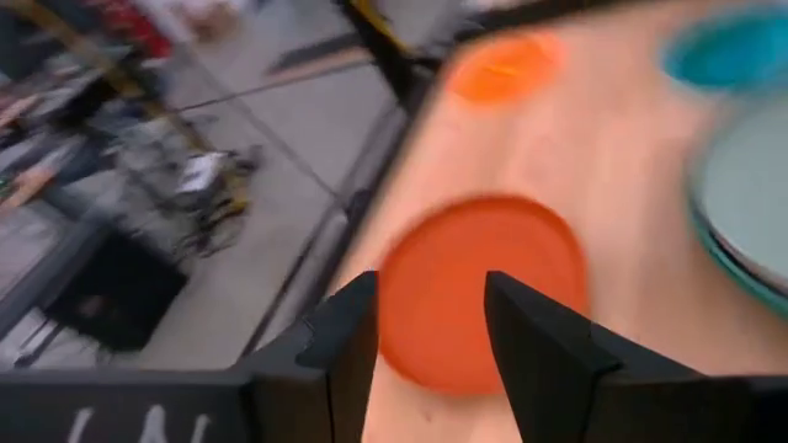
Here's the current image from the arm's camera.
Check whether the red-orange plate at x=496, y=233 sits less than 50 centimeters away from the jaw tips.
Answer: yes
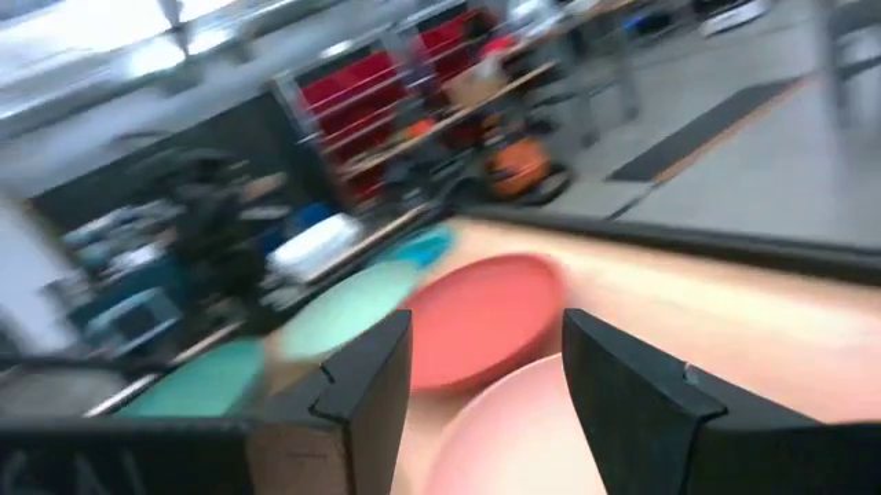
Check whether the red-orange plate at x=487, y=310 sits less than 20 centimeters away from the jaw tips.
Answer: no
